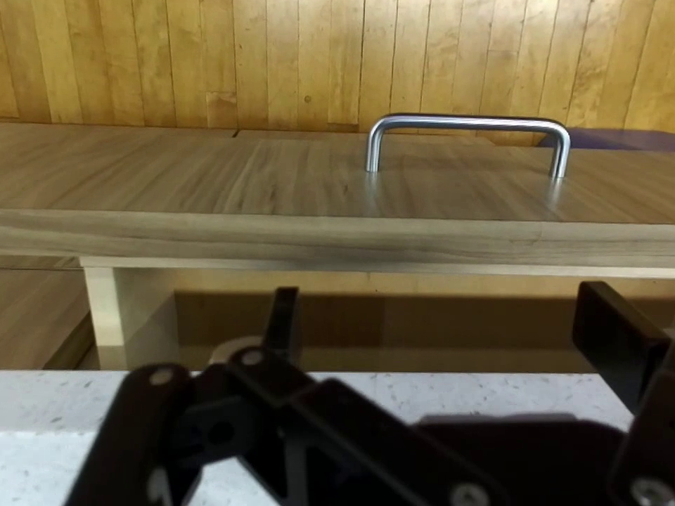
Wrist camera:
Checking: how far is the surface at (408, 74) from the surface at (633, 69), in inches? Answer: 16.7 inches.
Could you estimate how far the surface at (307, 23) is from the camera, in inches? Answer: 35.7 inches.
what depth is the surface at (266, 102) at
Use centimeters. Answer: 95.5 centimeters.
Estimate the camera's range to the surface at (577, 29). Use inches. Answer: 36.5 inches.
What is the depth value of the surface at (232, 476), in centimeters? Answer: 19.7 centimeters.
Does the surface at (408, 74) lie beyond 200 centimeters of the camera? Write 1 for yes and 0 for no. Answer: 0
